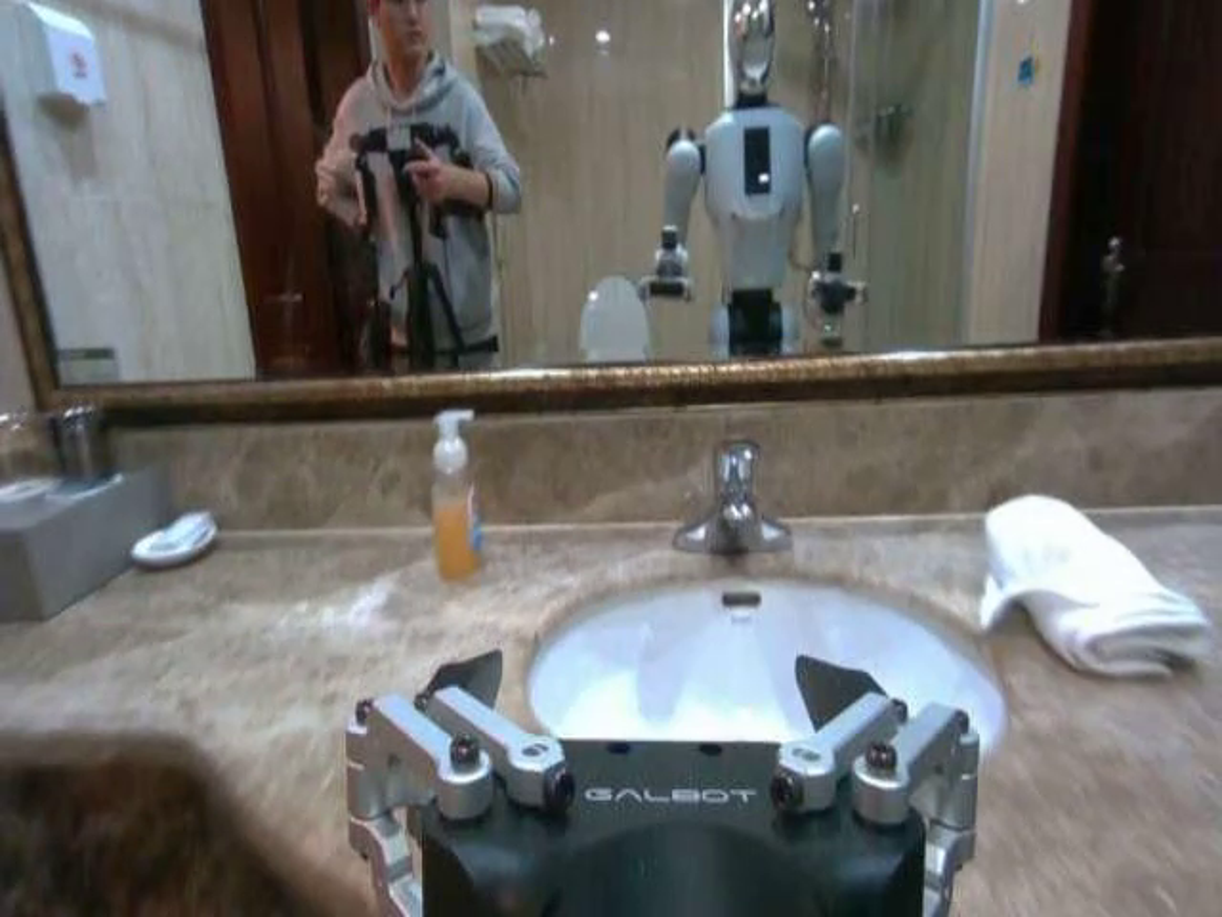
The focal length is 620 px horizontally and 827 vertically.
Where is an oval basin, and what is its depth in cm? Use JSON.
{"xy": [764, 661], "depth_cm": 69.9}
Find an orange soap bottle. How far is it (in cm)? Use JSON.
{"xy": [453, 509], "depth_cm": 75.4}
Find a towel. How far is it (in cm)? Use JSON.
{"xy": [1079, 583], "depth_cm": 55.2}
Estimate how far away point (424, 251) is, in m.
1.782
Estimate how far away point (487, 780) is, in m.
0.118
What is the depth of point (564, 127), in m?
2.969
